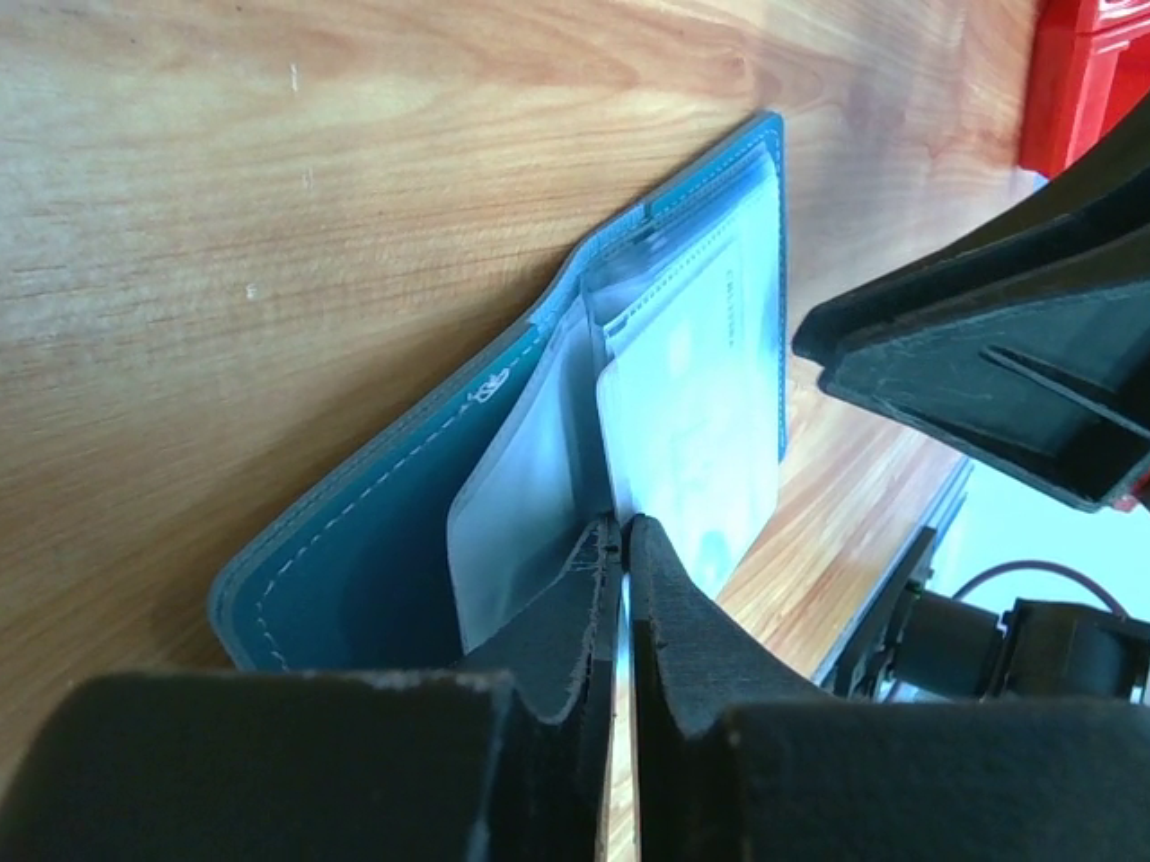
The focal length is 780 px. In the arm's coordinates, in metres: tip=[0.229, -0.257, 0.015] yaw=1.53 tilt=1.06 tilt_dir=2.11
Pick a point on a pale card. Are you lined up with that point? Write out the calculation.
Pale card: pixel (696, 422)
Going straight down, the gripper lands at: (571, 512)
Error right in the picture ≈ 0.021 m
Error up in the picture ≈ 0.016 m
Picture right, in the arm's axes = (cos(yaw), sin(yaw)) = (cos(1.53), sin(1.53)) = (0.041, 0.999)
Picture up, in the arm's axes = (-sin(yaw), cos(yaw)) = (-0.999, 0.041)
Move = error right × picture right + error up × picture up = 0.021 × (0.041, 0.999) + 0.016 × (-0.999, 0.041) = (-0.015, 0.022) m
New position = tip + move = (0.229, -0.257) + (-0.015, 0.022) = (0.214, -0.235) m
Length of the move = √((-0.015)² + 0.022²) = 0.027 m
Lined up (within 0.02 m)? 0.027 ≥ 0.02, so no
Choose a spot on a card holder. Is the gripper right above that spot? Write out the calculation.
Card holder: pixel (378, 548)
Going straight down, the gripper lands at: (571, 512)
Error right in the picture ≈ -0.053 m
Error up in the picture ≈ 0.020 m (measured in the arm's xy plane; from this camera angle, the point appears below the landing spot)
Picture right, in the arm's axes = (cos(yaw), sin(yaw)) = (cos(1.53), sin(1.53)) = (0.041, 0.999)
Picture up, in the arm's axes = (-sin(yaw), cos(yaw)) = (-0.999, 0.041)
Move = error right × picture right + error up × picture up = -0.053 × (0.041, 0.999) + 0.020 × (-0.999, 0.041) = (-0.022, -0.052) m
New position = tip + move = (0.229, -0.257) + (-0.022, -0.052) = (0.207, -0.309) m
Length of the move = √((-0.022)² + (-0.052)²) = 0.056 m
Lined up (within 0.02 m)? 0.056 ≥ 0.02, so no
